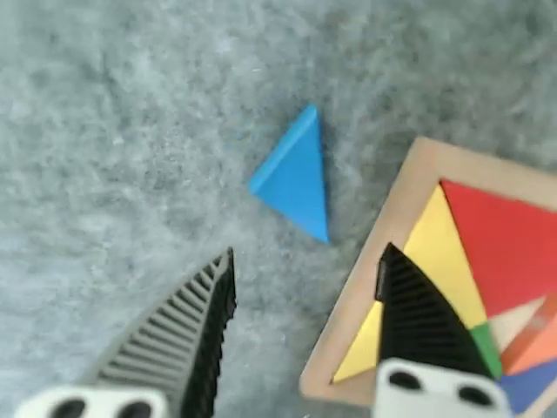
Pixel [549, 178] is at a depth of 124 millimeters.
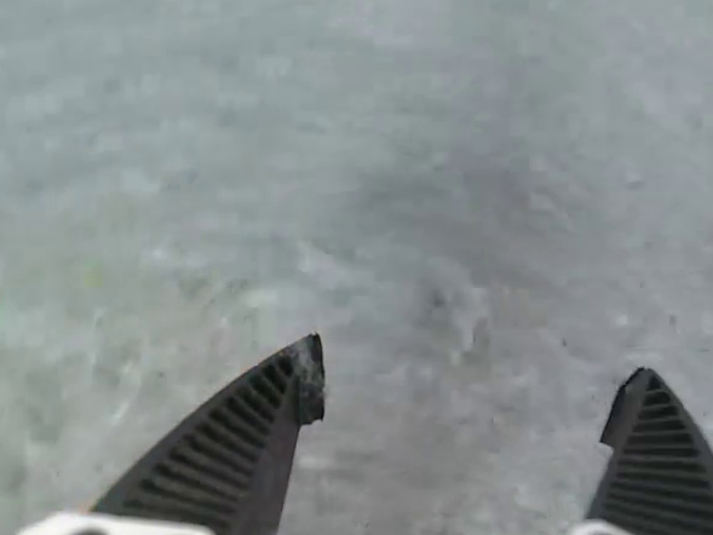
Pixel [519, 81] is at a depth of 257 millimeters.
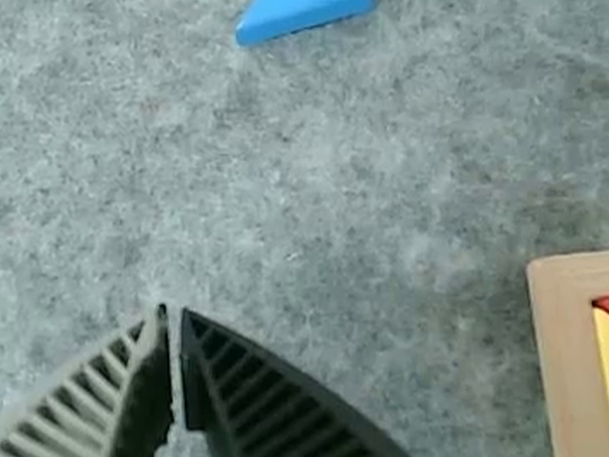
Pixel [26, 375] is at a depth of 172 millimeters.
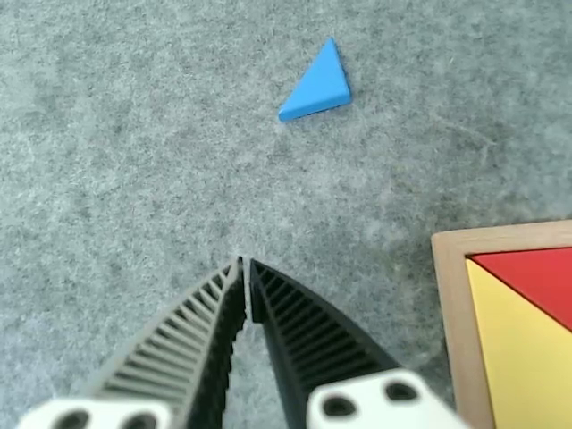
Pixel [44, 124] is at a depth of 210 millimeters.
